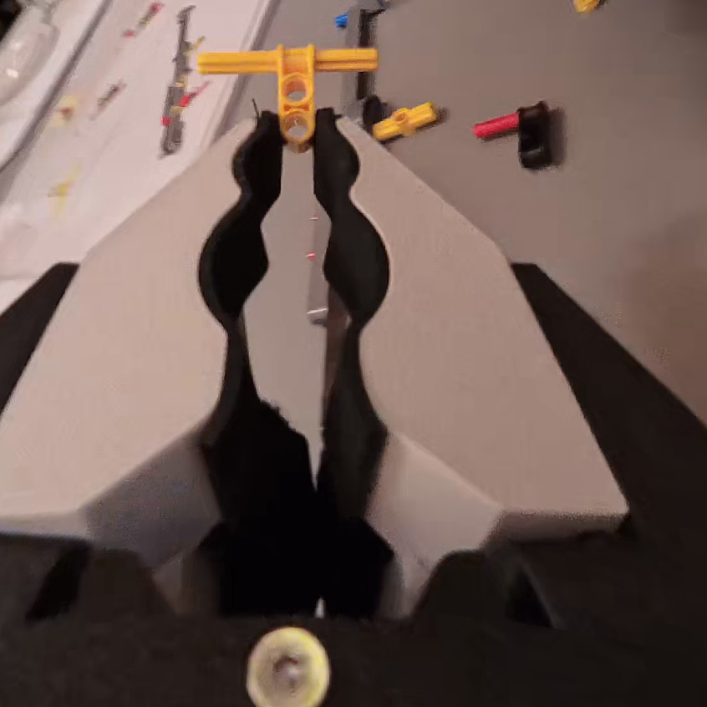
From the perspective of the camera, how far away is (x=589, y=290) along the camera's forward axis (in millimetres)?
185

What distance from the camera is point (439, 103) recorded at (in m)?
0.240

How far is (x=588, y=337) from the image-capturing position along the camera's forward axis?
89mm

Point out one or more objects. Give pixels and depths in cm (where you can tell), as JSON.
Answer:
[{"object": "yellow axle", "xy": [245, 63], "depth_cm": 13.3}, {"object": "yellow connector", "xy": [297, 98]}, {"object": "black connector", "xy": [522, 129], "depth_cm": 20.6}]

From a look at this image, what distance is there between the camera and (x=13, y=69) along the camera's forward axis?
50.1cm

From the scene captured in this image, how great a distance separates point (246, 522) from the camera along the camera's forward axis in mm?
204

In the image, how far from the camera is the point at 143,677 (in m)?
0.055

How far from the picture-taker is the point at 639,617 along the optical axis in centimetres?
6.5

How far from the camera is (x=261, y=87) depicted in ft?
1.011
